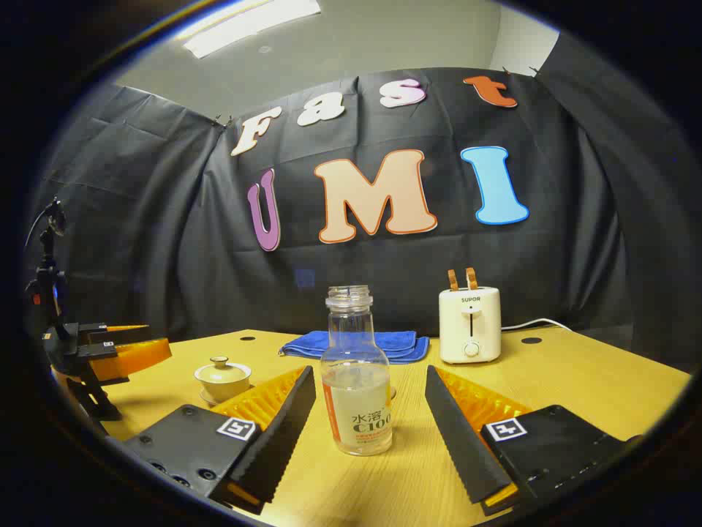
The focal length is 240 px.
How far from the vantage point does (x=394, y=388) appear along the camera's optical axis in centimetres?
32.4

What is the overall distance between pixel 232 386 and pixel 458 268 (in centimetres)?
60.3

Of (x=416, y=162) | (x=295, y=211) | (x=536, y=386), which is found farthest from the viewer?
(x=295, y=211)

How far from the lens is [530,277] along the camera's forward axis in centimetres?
50.2

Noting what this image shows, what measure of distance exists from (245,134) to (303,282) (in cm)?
104.8

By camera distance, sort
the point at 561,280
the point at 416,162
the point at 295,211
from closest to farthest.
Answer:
the point at 561,280, the point at 416,162, the point at 295,211

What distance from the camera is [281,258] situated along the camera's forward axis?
83.5cm

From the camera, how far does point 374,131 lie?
2.381ft

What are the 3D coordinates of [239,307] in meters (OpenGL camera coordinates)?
(-0.488, -0.211, -0.915)

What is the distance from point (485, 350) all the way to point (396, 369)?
17.7 cm

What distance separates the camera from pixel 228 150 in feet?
3.423

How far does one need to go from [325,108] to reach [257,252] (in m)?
0.773

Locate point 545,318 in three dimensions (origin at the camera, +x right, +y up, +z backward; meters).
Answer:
(0.552, -0.176, -0.476)

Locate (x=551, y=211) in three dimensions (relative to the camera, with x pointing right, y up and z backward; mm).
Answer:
(570, 180, -470)

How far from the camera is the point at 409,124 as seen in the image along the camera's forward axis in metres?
0.673

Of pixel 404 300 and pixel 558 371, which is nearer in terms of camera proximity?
pixel 558 371

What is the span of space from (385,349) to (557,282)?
0.527 meters

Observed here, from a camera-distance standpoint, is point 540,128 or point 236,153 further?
point 236,153

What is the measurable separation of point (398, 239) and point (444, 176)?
0.876ft

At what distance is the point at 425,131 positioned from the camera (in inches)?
25.47

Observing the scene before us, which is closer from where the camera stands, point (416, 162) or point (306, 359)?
point (306, 359)

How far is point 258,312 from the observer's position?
87.1cm

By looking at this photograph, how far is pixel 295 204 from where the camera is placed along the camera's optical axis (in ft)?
2.711
